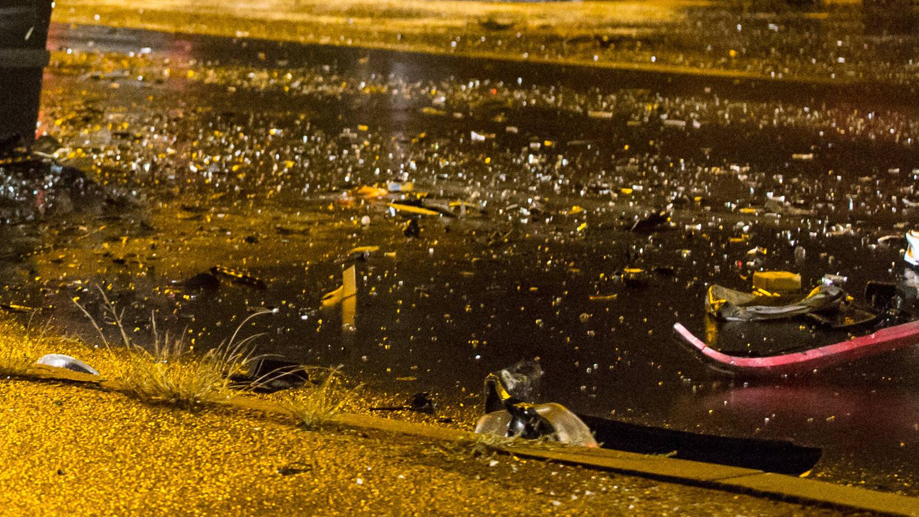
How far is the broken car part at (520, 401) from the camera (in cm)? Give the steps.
Opposite edges: (474, 428), (596, 440)
True span ≈ 27.5 cm
Apparent span = √((596 − 474)² + (440 − 428)²) = 123 px
Focal length ≈ 4420 px
Distance = focal length × true span / apparent span = 4420 × 27.5 / 123 = 988.2 cm
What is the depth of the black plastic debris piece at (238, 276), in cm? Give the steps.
Opposite edges: (209, 270), (266, 284)
True span ≈ 17.2 cm
Apparent span = √((266 − 209)² + (284 − 270)²) = 59 px
Distance = focal length × true span / apparent span = 4420 × 17.2 / 59 = 1288.5 cm
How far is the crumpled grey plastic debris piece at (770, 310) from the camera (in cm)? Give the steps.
Opposite edges: (704, 306), (847, 295)
True span ≈ 38.7 cm
Apparent span = √((847 − 704)² + (306 − 295)²) = 143 px
Distance = focal length × true span / apparent span = 4420 × 38.7 / 143 = 1196.2 cm
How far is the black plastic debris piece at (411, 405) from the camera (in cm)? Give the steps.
Opposite edges: (370, 407), (435, 412)
True span ≈ 15.4 cm
Apparent span = √((435 − 370)² + (412 − 407)²) = 65 px
Distance = focal length × true span / apparent span = 4420 × 15.4 / 65 = 1047.2 cm
